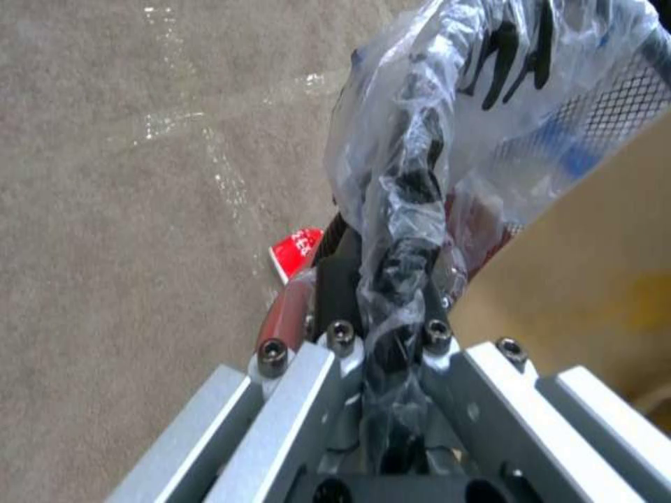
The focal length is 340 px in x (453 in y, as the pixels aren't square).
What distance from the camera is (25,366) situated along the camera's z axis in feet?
1.248

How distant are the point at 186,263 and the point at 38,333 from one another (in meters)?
0.173

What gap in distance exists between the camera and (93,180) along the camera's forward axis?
18.57 inches

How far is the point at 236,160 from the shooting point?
573 millimetres

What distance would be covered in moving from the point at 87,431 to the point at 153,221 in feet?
0.700

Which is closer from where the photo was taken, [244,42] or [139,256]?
[139,256]

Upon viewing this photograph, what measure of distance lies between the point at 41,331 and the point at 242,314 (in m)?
0.232

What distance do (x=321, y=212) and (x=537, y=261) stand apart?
1.578 ft

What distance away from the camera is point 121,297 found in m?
0.440

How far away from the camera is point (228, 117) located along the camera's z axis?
594mm

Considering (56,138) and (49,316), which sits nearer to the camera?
(49,316)

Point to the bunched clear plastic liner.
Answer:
[402, 209]

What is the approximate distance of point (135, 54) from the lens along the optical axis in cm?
56.2

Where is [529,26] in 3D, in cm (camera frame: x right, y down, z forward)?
(6.7, -5.8, 11.7)

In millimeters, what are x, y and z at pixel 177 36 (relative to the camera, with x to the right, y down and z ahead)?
(-280, -284, 607)

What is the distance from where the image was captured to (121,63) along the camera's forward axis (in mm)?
547

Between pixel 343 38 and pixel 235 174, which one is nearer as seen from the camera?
pixel 235 174

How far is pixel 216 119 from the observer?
1.914ft
